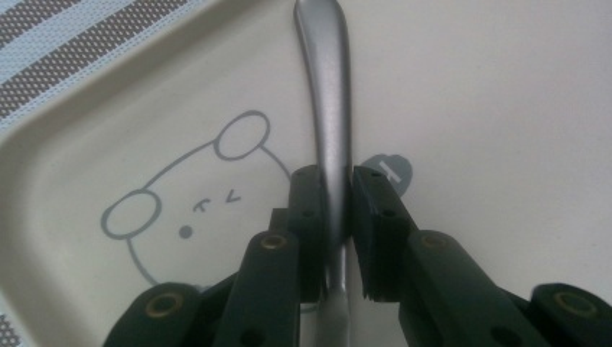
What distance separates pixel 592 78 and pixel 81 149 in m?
0.195

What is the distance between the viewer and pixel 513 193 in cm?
11.8

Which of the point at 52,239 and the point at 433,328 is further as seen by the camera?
the point at 52,239

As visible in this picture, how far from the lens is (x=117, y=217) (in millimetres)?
108

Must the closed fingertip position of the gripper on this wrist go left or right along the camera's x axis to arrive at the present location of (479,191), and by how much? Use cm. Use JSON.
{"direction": "right", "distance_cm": 5.6}

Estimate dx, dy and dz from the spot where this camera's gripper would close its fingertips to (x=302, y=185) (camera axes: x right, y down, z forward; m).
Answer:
(-0.011, -0.004, -0.026)

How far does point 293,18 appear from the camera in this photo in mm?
115

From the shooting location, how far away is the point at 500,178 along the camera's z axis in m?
0.118

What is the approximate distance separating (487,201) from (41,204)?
15.9 centimetres

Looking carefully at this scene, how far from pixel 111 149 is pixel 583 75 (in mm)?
182

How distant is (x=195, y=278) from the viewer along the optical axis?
108mm

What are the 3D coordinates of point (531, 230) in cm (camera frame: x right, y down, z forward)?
(8.5, 2.1, 11.8)

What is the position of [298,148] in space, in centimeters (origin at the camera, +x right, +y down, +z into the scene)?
(-0.3, -0.9, 11.3)

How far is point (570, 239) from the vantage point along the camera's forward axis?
0.388 ft

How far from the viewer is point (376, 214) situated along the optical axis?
7.5cm

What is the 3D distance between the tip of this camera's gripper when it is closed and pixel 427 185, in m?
0.036

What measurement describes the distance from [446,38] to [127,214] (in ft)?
0.444

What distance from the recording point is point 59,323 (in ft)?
0.324

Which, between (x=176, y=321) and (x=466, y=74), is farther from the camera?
(x=466, y=74)

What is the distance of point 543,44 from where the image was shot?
12.4 cm

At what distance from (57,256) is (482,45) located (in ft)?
0.568

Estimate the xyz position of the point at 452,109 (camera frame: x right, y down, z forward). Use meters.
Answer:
(0.056, -0.025, 0.119)

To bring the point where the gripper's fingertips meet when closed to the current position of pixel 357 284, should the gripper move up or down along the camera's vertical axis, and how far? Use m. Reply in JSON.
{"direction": "down", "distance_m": 0.025}

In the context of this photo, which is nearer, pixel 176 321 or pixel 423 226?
pixel 176 321
